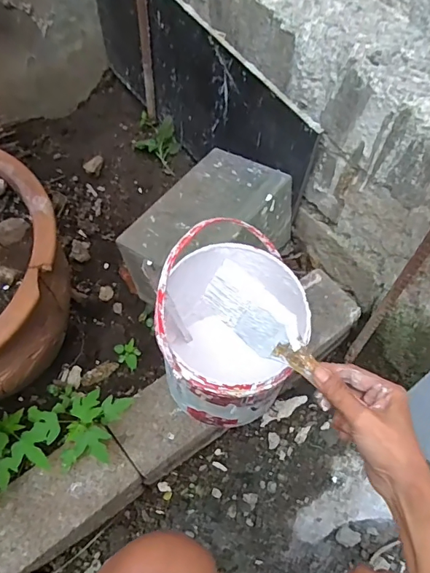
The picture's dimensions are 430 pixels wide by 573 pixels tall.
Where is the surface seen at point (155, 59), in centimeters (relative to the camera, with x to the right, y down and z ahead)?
(-10.9, -40.5, 91.9)

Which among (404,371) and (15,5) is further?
(15,5)

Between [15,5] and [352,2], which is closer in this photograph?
[352,2]

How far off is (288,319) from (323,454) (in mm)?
442

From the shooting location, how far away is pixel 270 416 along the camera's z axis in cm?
76.1

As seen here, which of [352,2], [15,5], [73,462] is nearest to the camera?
[73,462]

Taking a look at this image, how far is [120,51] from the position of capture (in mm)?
1058

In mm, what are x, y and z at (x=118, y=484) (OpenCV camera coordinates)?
(-132, 272, 580)

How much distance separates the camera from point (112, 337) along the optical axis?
791 mm

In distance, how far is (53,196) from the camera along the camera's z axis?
944mm

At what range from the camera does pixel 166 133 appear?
97.8 centimetres

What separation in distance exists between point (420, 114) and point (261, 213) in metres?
0.245

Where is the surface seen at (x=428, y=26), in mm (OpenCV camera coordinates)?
(249, -295, 591)

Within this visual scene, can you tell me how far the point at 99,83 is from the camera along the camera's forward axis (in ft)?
3.662

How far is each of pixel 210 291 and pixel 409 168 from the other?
0.327 metres

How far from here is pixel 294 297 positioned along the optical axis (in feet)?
1.751

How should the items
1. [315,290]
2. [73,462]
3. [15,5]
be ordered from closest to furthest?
1. [73,462]
2. [315,290]
3. [15,5]

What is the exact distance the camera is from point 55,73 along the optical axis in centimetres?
104.6

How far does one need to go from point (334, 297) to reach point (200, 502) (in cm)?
39.8

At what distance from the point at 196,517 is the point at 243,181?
548 mm

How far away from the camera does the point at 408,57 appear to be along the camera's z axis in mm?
583

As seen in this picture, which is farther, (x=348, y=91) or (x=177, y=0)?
(x=177, y=0)

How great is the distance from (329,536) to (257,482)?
14.1 cm
